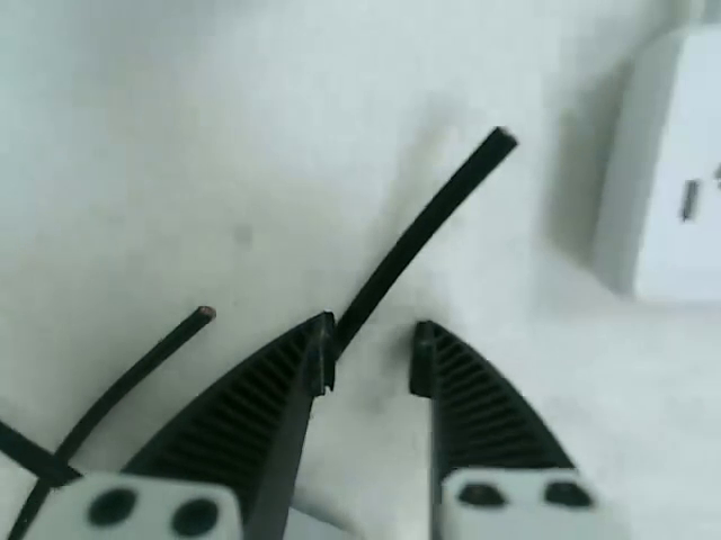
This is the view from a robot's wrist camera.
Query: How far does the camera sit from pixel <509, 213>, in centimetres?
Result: Depth: 12.7 cm.
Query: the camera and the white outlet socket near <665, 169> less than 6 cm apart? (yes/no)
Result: no
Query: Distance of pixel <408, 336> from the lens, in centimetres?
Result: 13.9 cm or so.
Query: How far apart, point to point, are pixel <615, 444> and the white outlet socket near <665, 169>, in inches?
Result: Approximately 3.0 in.
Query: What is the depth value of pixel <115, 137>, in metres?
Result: 0.133 m, roughly.
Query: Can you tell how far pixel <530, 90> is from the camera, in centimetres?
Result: Approximately 12.0 cm.
